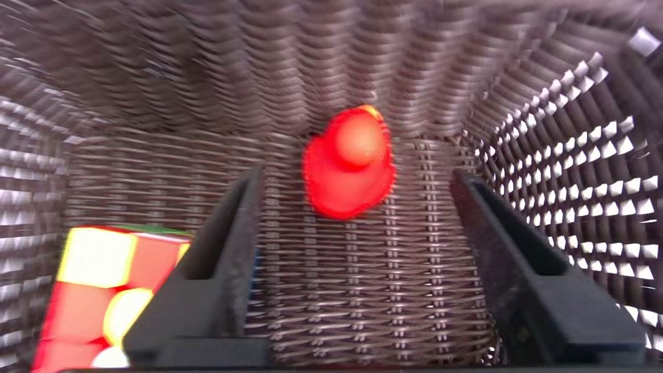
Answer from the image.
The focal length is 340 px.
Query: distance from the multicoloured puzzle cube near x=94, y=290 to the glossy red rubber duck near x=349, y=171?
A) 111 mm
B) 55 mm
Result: A) 111 mm
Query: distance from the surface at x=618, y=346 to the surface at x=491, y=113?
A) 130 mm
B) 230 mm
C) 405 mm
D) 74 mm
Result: A) 130 mm
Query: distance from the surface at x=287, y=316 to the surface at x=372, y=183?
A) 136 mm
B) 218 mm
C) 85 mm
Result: C) 85 mm
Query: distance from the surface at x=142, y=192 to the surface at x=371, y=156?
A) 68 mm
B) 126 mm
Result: B) 126 mm
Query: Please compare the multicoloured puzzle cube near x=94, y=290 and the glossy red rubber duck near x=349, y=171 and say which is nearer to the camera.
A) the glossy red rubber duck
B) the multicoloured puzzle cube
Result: B) the multicoloured puzzle cube
